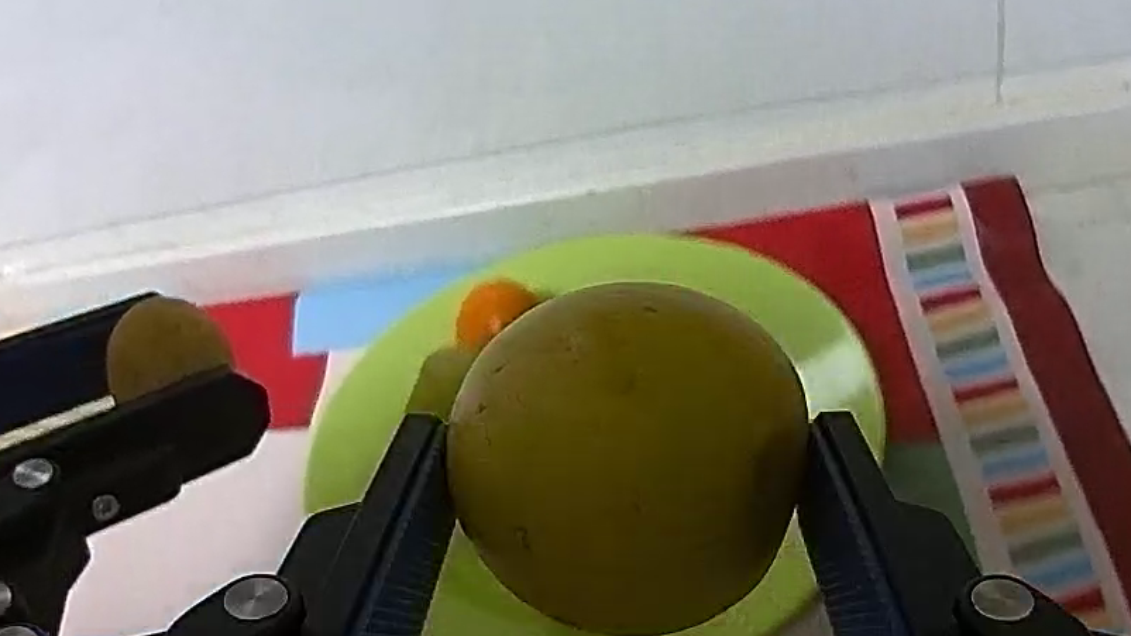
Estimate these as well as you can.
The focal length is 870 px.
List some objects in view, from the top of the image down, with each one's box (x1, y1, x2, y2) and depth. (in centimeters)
1. orange fruit: [454, 278, 539, 351], 34.9 cm
2. small green lime: [406, 344, 481, 422], 30.5 cm

